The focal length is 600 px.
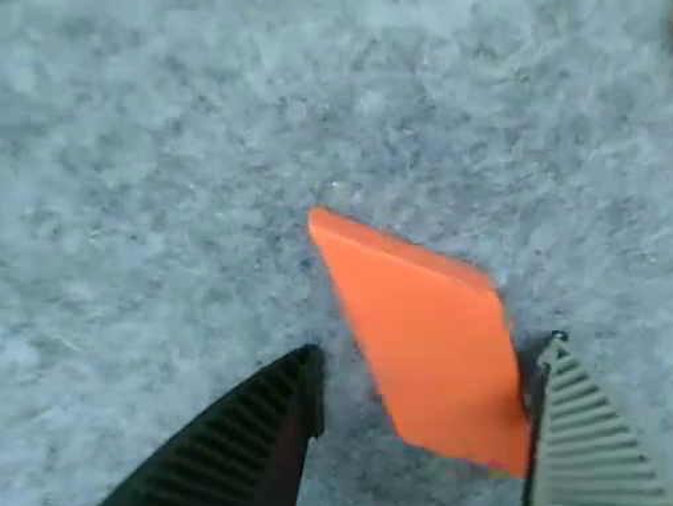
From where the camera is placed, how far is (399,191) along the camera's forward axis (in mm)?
99

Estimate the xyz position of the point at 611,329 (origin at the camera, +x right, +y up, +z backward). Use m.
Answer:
(0.054, -0.015, -0.116)

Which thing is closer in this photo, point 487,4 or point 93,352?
point 487,4

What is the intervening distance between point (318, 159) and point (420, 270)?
2.4cm

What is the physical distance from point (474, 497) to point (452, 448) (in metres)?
0.03

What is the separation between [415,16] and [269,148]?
0.095ft

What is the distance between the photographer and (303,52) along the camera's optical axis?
0.288 ft

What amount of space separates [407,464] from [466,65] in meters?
0.09

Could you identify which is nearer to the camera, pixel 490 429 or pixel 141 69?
pixel 141 69

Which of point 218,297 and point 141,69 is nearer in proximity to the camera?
point 141,69

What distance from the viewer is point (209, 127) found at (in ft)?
0.30

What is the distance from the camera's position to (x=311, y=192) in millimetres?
99

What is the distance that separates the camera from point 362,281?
0.322 feet

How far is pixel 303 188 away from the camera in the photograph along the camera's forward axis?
0.10 m

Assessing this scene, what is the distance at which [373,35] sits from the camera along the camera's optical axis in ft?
0.28

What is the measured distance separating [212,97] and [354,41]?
2.2 cm

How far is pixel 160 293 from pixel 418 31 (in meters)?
0.06

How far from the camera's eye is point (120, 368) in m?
0.12

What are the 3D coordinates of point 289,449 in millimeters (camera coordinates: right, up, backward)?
(-8, -34, -104)

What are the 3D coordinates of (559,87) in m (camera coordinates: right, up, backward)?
(0.034, 0.025, -0.091)

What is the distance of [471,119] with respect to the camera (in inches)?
3.68
